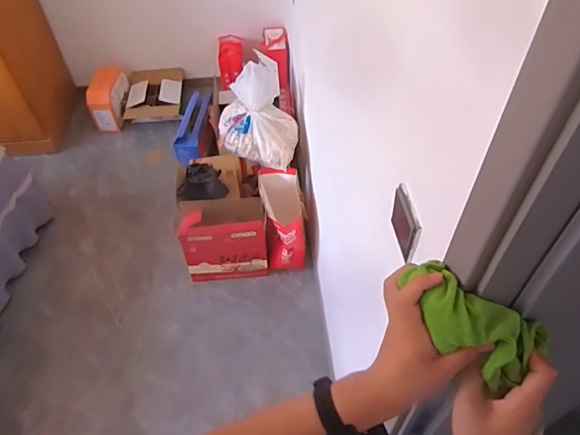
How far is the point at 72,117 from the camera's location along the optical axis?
221.2 cm

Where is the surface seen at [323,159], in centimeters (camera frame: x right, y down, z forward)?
(12.9, -22.6, 173.2)

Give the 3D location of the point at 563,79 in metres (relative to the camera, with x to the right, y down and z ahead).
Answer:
(0.167, -0.084, 0.274)

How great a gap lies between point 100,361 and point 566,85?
1.618 m

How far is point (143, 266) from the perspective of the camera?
1.752 metres

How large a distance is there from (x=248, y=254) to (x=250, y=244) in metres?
0.041

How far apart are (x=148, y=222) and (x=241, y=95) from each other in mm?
686

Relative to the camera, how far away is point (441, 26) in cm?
141.0

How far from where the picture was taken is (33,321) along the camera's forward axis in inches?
62.80

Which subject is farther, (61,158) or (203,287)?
(61,158)

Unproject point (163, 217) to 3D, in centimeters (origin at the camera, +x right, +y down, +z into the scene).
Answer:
(-55.6, 0.1, 193.9)

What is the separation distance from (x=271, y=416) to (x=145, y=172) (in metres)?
1.807

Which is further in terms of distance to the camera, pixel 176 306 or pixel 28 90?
pixel 28 90

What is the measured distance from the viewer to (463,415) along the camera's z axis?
17.43 inches

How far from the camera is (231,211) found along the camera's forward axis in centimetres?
166.7

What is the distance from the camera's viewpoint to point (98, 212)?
1.914 metres

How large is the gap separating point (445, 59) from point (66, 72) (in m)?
1.783

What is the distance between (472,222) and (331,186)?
4.304 ft

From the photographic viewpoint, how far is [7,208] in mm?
1641

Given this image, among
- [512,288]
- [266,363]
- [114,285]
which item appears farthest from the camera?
[114,285]

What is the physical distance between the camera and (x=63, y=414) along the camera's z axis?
1.416 meters

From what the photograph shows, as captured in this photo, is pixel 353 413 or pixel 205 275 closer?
pixel 353 413

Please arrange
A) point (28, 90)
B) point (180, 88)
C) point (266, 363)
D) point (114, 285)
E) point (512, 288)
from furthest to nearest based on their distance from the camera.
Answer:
point (180, 88) → point (28, 90) → point (114, 285) → point (266, 363) → point (512, 288)
